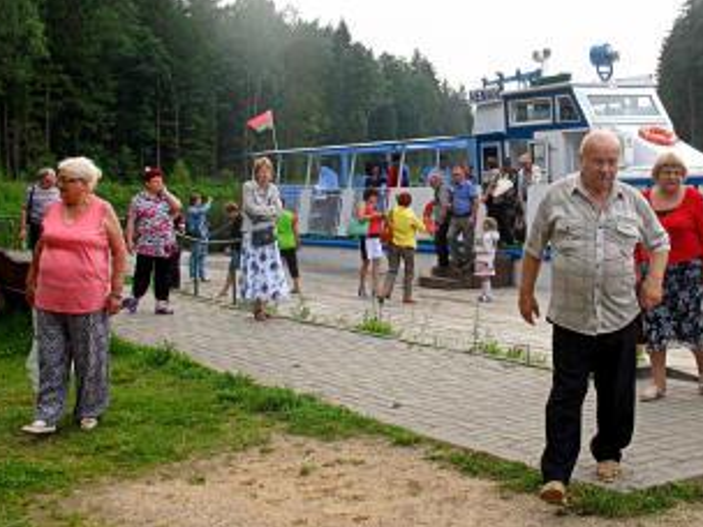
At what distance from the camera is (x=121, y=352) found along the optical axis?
9967 mm

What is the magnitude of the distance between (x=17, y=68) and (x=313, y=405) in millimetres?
60904

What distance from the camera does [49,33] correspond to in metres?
70.5

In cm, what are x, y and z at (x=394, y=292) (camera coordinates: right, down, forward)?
(72, 48, 1882)

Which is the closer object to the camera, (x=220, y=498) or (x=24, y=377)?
(x=220, y=498)

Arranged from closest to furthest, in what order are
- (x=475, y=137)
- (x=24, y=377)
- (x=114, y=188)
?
1. (x=24, y=377)
2. (x=475, y=137)
3. (x=114, y=188)

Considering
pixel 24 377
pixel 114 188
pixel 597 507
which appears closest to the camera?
pixel 597 507

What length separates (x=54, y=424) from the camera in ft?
23.5

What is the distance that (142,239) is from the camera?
40.4 ft

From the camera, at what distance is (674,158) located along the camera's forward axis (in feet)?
22.6

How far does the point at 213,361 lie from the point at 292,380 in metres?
1.19

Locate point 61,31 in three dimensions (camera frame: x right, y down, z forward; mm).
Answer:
(-17903, -14474, 71290)

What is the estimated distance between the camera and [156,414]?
24.5 feet

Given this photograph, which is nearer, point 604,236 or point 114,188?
point 604,236

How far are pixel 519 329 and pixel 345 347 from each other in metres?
3.88

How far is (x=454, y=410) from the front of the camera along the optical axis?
289 inches

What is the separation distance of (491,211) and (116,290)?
13.3 meters

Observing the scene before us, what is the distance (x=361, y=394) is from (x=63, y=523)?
299cm

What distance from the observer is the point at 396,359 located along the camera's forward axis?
9.44 metres

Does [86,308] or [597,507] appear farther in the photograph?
[86,308]

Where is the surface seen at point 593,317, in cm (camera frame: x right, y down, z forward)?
(113, 26, 518)

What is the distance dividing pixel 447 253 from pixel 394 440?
13.5 m

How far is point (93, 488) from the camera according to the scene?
5.91m
